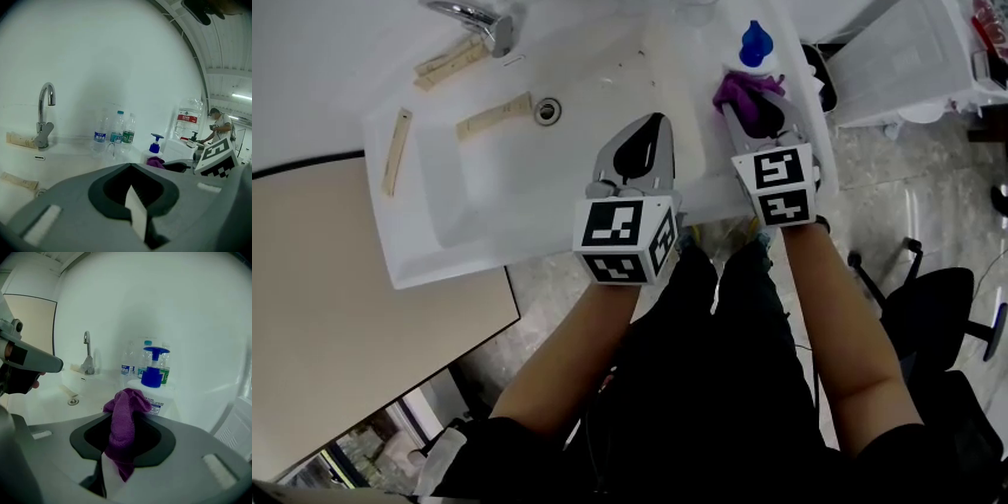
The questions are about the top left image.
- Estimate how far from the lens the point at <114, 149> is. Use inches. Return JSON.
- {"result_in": 12.6}
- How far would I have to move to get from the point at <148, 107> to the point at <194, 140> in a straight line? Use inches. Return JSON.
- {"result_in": 19.8}
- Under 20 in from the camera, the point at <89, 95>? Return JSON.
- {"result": true}
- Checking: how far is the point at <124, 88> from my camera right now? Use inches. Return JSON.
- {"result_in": 16.7}
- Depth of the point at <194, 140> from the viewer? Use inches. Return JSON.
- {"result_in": 19.5}
